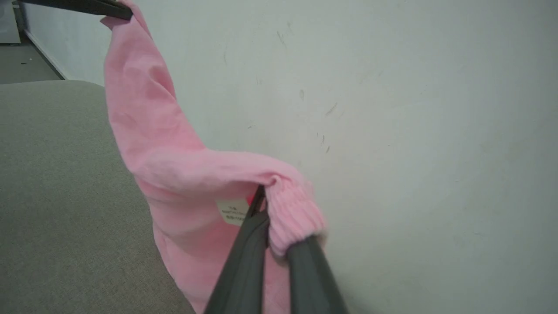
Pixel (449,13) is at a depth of 0.240 m.
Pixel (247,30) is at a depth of 0.409 m.
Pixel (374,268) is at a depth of 0.433 m.
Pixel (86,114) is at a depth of 0.479 m.
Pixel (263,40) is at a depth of 0.397 m.
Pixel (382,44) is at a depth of 0.290 m.
